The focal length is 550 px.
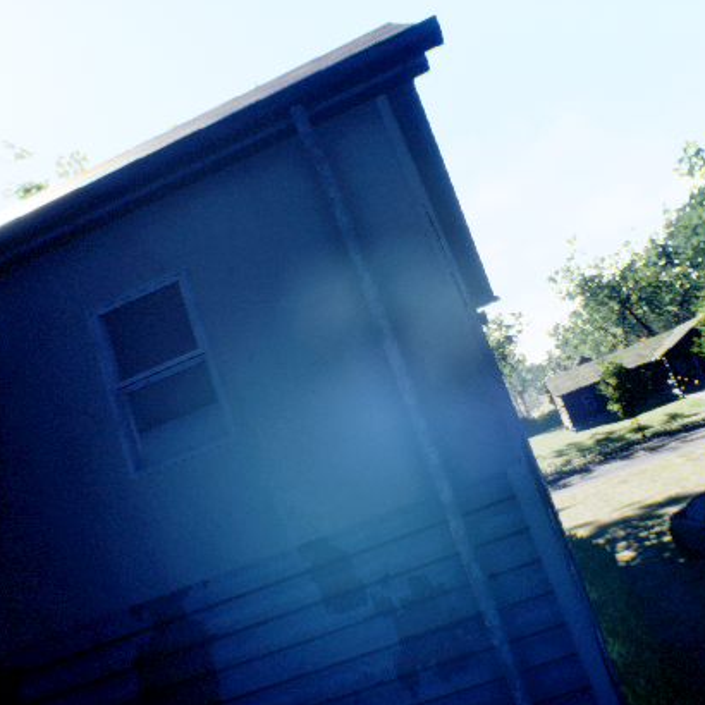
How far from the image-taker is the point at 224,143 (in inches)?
184

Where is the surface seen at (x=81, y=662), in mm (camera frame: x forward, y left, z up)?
(4987, 2238, -2604)

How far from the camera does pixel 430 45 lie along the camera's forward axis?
4.24 meters

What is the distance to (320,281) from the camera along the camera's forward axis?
4676 millimetres

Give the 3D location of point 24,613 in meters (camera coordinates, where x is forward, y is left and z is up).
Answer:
(5.20, 2.79, -2.25)

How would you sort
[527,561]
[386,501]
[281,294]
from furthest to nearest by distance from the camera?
1. [281,294]
2. [386,501]
3. [527,561]

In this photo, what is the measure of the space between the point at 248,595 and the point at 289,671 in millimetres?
661

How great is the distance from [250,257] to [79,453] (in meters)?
2.29

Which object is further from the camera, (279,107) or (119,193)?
(119,193)

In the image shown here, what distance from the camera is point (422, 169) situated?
12011 mm

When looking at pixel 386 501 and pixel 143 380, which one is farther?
pixel 143 380

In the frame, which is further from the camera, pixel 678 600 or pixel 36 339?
pixel 678 600

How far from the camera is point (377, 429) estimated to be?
441cm

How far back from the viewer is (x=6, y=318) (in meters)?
5.57

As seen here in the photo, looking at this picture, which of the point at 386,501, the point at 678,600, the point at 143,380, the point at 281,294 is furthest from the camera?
the point at 678,600

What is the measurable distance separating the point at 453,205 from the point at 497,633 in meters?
10.2

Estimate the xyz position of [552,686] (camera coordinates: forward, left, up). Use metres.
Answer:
(3.84, -1.45, -2.42)

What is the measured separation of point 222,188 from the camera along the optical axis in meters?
5.04

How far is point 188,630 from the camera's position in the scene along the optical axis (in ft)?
15.5

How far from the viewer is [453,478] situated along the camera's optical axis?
4.19m

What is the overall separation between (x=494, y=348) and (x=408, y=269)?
1726 inches

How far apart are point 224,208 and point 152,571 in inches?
124

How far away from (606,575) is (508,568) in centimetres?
816
